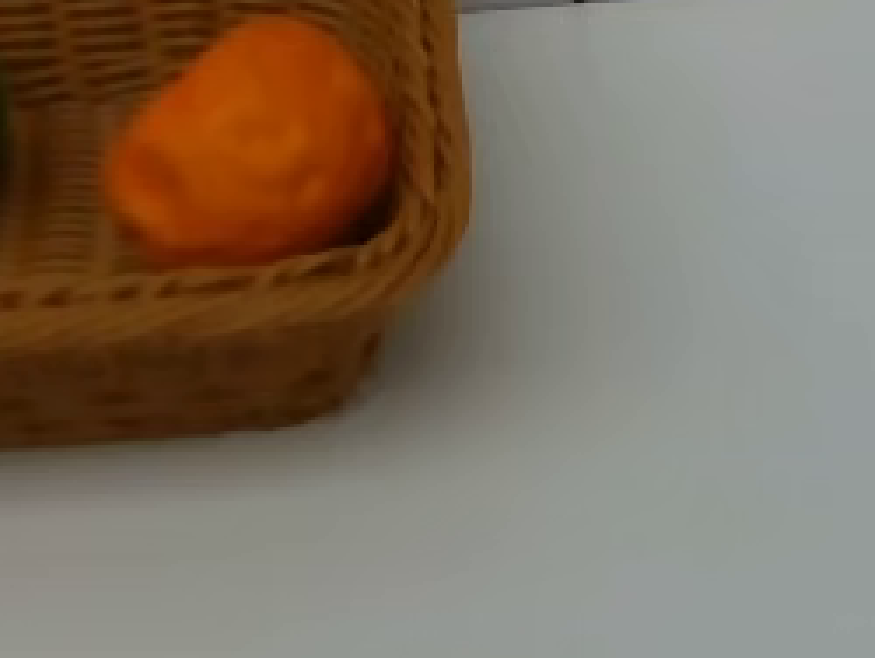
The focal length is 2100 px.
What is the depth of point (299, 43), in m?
0.536
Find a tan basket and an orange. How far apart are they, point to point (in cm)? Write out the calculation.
Tan basket: pixel (29, 330), depth ≈ 48.6 cm
Orange: pixel (253, 162), depth ≈ 51.4 cm
Difference across the image ≈ 6.4 cm
Depth difference = 51.4 − 48.6 = 2.8 cm
Distance = √(difference across the image² + depth difference²) = √(6.4² + 2.8²) = 7.0 cm
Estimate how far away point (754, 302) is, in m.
0.591
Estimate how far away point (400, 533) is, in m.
0.531
